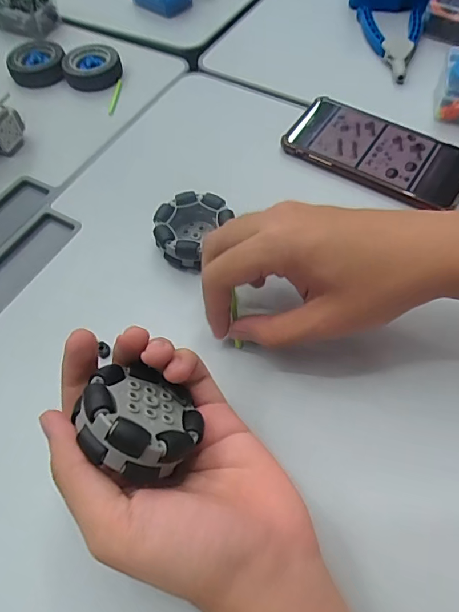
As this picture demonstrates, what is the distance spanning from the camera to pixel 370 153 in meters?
0.396

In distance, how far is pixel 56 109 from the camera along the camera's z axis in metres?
0.455

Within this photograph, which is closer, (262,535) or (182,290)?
(262,535)

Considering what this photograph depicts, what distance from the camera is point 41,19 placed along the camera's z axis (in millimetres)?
516

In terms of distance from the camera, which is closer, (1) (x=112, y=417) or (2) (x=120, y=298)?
(1) (x=112, y=417)

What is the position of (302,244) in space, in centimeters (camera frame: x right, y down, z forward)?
(4.0, -3.4, 24.6)

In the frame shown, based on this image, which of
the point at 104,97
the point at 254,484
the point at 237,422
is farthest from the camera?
the point at 104,97

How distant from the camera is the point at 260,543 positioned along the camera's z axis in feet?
0.625

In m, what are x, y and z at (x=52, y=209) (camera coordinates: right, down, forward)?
(-0.150, -0.082, 0.381)

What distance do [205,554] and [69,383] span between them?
106 mm

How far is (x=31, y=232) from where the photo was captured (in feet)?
1.236

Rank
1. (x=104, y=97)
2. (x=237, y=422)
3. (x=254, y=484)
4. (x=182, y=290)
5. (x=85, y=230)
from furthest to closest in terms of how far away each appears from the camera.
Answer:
(x=104, y=97) > (x=85, y=230) > (x=182, y=290) > (x=237, y=422) > (x=254, y=484)

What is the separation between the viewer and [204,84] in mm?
453

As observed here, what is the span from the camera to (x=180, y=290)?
33.5 centimetres

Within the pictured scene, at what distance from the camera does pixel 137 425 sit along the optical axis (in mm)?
203

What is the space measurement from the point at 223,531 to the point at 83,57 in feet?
1.587

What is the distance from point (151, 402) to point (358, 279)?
128mm

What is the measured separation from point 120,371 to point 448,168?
0.322 metres

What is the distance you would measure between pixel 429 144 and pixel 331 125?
0.087 meters

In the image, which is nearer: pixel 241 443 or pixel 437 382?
pixel 241 443

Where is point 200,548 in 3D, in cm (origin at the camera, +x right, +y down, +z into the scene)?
(-1.2, 9.8, 18.2)

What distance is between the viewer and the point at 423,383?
29.9cm

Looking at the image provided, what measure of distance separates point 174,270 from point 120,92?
9.69 inches
